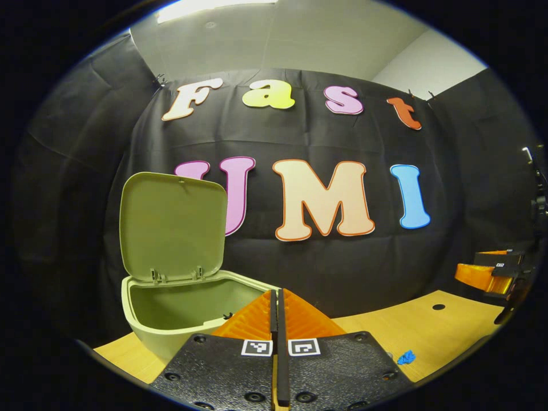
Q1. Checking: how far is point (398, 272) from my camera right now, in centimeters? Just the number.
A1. 50.6

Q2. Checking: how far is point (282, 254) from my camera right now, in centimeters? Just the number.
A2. 54.7

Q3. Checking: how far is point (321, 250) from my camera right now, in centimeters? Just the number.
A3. 54.7

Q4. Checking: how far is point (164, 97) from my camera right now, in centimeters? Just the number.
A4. 62.6

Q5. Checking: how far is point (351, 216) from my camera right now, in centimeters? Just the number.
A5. 56.4

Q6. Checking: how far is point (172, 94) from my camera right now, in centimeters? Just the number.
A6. 63.8

